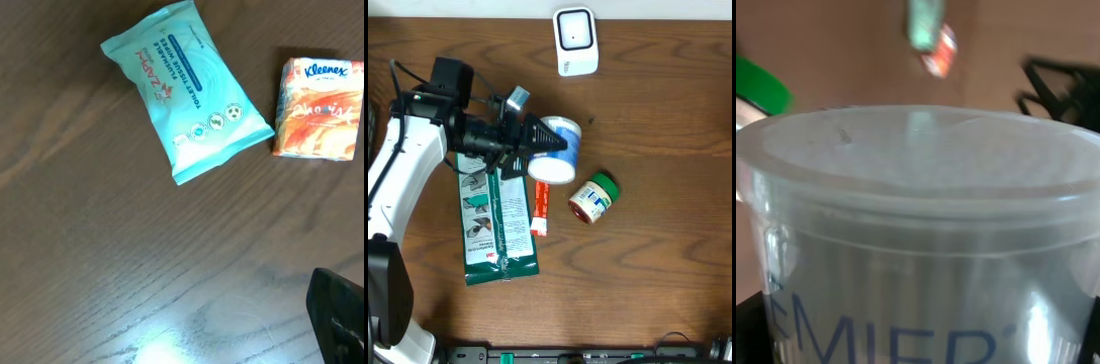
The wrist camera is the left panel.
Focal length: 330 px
on the wrist cam picture how far up or down is the Kleenex pack seen at (321, 109) from where the fingers aim
Answer in millimeters.
19 millimetres up

on the wrist cam picture how far up or down is the teal wipes pack seen at (185, 90) from where the fingers aim
Answer in millimeters.
30 millimetres up

Is the teal wipes pack seen at (185, 90) leftward or rightward of the gripper?
right

